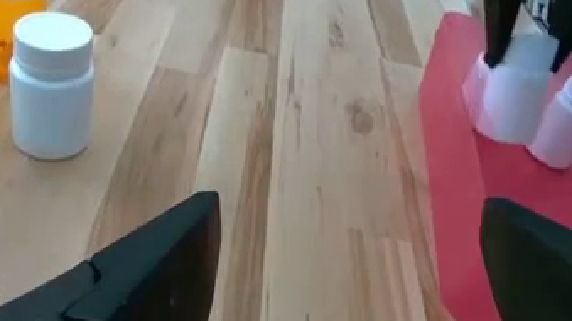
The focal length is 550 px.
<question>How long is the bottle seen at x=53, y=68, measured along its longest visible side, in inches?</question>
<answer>roughly 3.1in</answer>
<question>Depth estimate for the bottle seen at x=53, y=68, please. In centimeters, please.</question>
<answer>roughly 26.3cm</answer>
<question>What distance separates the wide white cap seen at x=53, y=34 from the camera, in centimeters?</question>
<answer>roughly 26.5cm</answer>
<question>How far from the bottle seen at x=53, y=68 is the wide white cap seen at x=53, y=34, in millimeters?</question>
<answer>roughly 17mm</answer>
